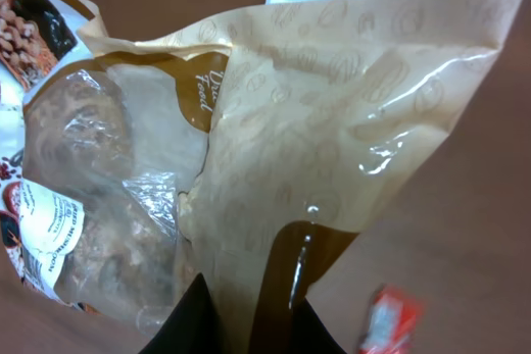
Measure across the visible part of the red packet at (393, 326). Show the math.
Physical size ≈ 3.1 cm
Opposite edges: (370, 320), (410, 332)
Apparent size = sqrt((410 - 370)^2 + (332 - 320)^2) = 42 px
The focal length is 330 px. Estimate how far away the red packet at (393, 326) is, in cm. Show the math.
Distance from the camera = focal length * physical size / apparent size = 330 * 3.1 / 42 = 24.4 cm
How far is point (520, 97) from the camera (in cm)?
31.0
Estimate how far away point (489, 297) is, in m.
0.255
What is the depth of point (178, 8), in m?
0.341
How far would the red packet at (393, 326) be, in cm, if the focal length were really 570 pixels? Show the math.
Distance from the camera = focal length * physical size / apparent size = 570 * 3.1 / 42 = 42.1 cm
